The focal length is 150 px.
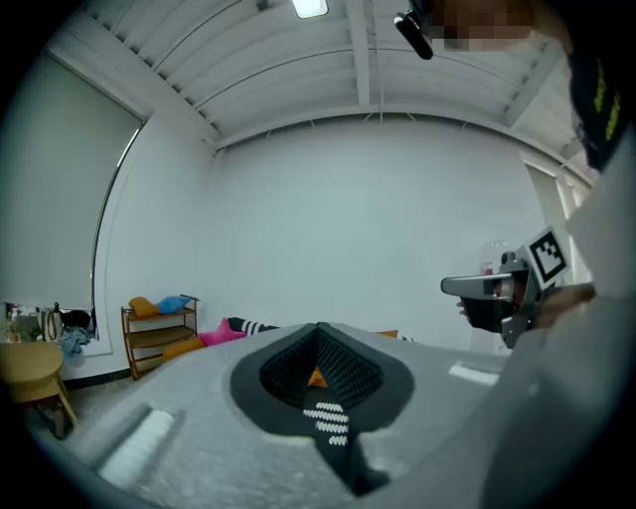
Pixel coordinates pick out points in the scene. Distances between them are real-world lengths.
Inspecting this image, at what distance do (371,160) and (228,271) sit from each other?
1771mm

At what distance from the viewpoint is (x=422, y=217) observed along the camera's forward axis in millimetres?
1069

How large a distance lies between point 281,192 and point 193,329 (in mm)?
1761

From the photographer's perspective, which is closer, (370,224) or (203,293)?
(370,224)

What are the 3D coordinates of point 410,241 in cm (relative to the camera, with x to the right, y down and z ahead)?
(72.5, -9.6, 106.8)

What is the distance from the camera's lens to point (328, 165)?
4.319ft

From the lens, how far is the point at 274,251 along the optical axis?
4.273 ft

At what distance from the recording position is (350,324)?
107.3cm

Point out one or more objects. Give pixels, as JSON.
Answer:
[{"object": "flat lamp", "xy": [310, 7]}, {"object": "panelled white ceiling", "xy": [297, 80]}]

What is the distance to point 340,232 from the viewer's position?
1.201 metres

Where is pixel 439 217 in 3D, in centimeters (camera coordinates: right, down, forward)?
(100.9, -30.0, 103.4)

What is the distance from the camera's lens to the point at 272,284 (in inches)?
49.71

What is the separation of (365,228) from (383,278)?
421mm

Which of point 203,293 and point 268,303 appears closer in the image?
point 268,303

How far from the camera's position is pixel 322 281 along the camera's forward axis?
1.172 m

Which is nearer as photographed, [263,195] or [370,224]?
[370,224]

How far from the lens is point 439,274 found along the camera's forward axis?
38.51 inches

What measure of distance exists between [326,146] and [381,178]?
2.181 ft
